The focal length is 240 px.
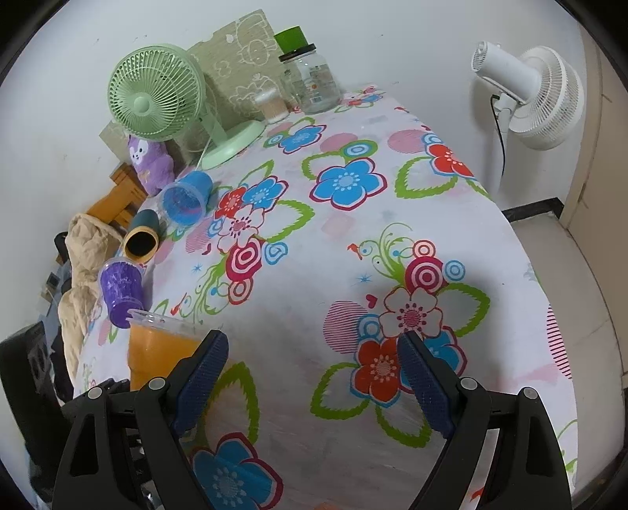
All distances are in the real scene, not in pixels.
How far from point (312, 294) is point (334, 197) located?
107mm

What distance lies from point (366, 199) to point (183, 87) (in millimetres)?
365

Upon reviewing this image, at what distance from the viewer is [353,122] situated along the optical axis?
319mm

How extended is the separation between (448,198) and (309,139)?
244mm

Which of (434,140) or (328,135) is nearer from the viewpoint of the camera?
(434,140)

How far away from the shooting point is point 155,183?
0.52 meters

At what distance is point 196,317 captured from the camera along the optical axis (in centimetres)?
21.7

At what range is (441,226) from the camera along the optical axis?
16.6 cm

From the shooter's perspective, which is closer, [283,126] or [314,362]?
[314,362]

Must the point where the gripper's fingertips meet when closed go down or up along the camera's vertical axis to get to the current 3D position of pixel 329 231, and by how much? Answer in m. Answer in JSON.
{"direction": "up", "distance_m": 0.068}

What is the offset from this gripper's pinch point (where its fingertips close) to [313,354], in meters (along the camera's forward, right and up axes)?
(0.024, 0.000, -0.020)

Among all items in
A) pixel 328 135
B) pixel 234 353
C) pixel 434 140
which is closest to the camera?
pixel 234 353

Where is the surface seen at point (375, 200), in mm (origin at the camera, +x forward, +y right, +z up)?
(208, 58, 61)

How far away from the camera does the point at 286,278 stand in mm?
197

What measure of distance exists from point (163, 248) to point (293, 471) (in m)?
0.36

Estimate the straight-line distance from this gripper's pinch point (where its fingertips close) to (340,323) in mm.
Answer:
34

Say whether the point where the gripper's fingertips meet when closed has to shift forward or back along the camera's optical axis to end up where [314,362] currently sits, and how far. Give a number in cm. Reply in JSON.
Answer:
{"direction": "forward", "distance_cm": 2.0}

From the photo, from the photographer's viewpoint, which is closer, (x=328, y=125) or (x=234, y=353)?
(x=234, y=353)

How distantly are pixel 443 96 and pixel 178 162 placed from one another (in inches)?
30.18

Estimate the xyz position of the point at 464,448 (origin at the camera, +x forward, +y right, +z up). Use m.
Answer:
(0.041, 0.040, -0.048)

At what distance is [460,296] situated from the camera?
133mm

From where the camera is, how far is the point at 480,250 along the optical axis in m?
0.14

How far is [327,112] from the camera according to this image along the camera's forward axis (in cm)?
38.6

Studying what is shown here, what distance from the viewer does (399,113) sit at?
292 millimetres

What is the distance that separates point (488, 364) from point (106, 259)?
3.232 ft

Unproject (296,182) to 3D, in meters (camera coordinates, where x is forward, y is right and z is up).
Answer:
(0.276, -0.019, 0.103)

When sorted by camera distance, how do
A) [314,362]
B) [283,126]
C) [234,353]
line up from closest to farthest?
[314,362] < [234,353] < [283,126]
